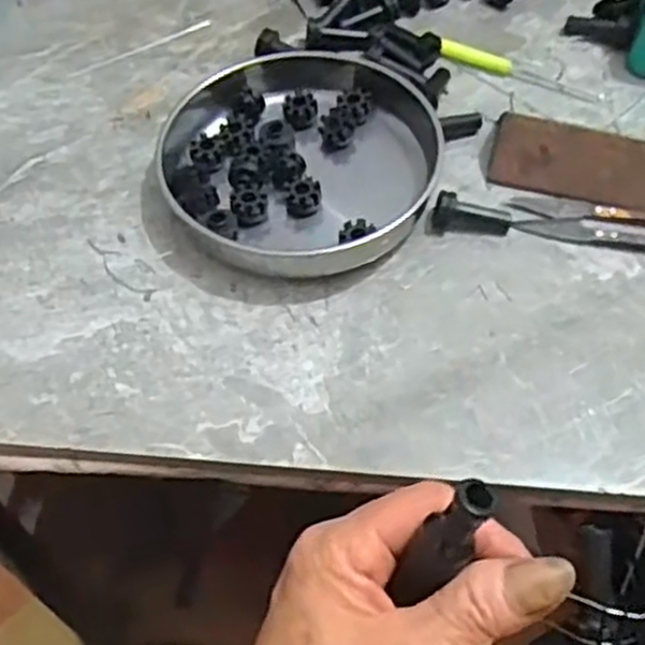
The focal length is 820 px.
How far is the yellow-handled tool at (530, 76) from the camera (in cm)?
47.2
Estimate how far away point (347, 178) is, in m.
0.406
